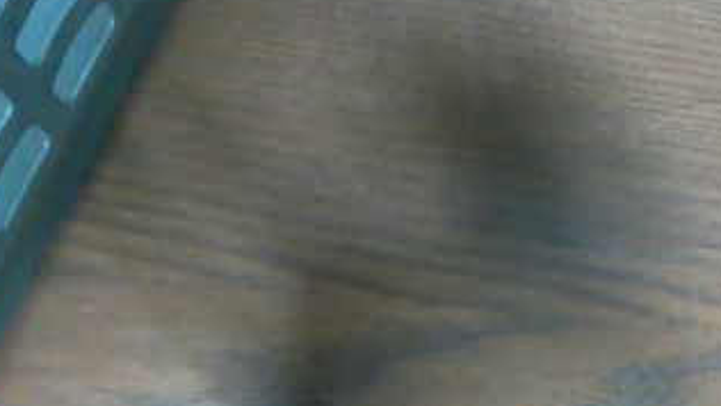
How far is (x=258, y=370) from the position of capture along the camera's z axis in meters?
0.221

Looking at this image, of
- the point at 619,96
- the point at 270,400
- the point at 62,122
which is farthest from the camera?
the point at 619,96

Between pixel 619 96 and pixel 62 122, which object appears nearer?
pixel 62 122

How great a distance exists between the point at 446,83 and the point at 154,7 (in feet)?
0.299

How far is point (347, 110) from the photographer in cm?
24.3

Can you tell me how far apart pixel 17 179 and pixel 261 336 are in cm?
7.7

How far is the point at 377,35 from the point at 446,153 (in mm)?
47

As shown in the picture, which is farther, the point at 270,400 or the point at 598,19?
the point at 598,19

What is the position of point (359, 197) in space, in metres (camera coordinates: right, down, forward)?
(0.000, -0.002, 0.234)

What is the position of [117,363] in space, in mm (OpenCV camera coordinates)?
(-68, 46, 224)

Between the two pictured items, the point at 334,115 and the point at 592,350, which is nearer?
the point at 592,350

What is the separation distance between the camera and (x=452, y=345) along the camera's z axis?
0.220 metres

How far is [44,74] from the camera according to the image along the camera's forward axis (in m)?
0.182

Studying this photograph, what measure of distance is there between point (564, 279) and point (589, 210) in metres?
0.024

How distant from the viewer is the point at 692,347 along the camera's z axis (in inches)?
8.50

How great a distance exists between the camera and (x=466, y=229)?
0.230m

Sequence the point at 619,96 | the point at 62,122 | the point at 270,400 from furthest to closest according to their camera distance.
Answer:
the point at 619,96 → the point at 270,400 → the point at 62,122

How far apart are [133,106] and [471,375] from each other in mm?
134

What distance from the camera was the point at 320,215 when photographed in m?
0.233

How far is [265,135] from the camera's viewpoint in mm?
242

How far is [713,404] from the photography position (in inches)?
8.29

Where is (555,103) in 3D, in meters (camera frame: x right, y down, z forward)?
(0.065, -0.033, 0.240)

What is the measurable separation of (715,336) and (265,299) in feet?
0.454
